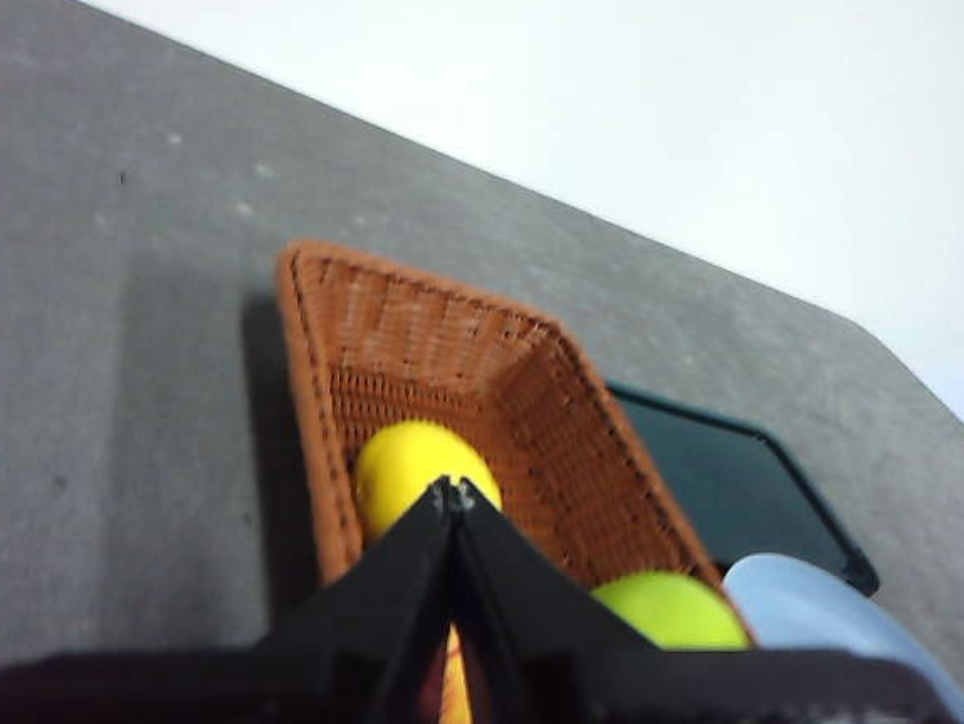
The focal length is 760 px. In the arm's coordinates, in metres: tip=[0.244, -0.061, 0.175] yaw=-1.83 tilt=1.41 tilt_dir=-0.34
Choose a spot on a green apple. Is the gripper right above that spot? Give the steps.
Green apple: at (667, 608)
Going straight down, the gripper lands: below the image
Error right in the image ~ 0.138 m
Error up in the image ~ 0.098 m
Image right, in the arm's axes = (cos(yaw), sin(yaw)) = (cos(-1.83), sin(-1.83)) = (-0.256, -0.967)
Image up, in the arm's axes = (-sin(yaw), cos(yaw)) = (0.967, -0.256)
Move = error right * image right + error up * image up = 0.138 * (-0.256, -0.967) + 0.098 * (0.967, -0.256) = (0.059, -0.159) m
Goal = tip + move = (0.244, -0.061) + (0.059, -0.159) = (0.303, -0.220) m
Length of the move = sqrt(0.059**2 + (-0.159)**2) = 0.170 m
Lined up (within 0.02 m)? 0.170 >= 0.02, so no
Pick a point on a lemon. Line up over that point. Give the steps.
Lemon: at (403, 467)
Going straight down, the gripper lands: below the image
Error right in the image ~ 0.034 m
Error up in the image ~ 0.142 m
Image right, in the arm's axes = (cos(yaw), sin(yaw)) = (cos(-1.83), sin(-1.83)) = (-0.256, -0.967)
Image up, in the arm's axes = (-sin(yaw), cos(yaw)) = (0.967, -0.256)
Move = error right * image right + error up * image up = 0.034 * (-0.256, -0.967) + 0.142 * (0.967, -0.256) = (0.129, -0.069) m
Goal = tip + move = (0.244, -0.061) + (0.129, -0.069) = (0.373, -0.130) m
Length of the move = sqrt(0.129**2 + (-0.069)**2) = 0.146 m
Already lined up (within 0.02 m)? 0.146 >= 0.02, so no
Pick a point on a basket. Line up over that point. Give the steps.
Basket: at (408, 340)
Going straight down, the gripper lands: below the image
Error right in the image ~ 0.038 m
Error up in the image ~ 0.281 m
Image right, in the arm's axes = (cos(yaw), sin(yaw)) = (cos(-1.83), sin(-1.83)) = (-0.256, -0.967)
Image up, in the arm's axes = (-sin(yaw), cos(yaw)) = (0.967, -0.256)
Move = error right * image right + error up * image up = 0.038 * (-0.256, -0.967) + 0.281 * (0.967, -0.256) = (0.262, -0.109) m
Goal = tip + move = (0.244, -0.061) + (0.262, -0.109) = (0.506, -0.170) m
Length of the move = sqrt(0.262**2 + (-0.109)**2) = 0.284 m
Already lined up (within 0.02 m)? 0.284 >= 0.02, so no
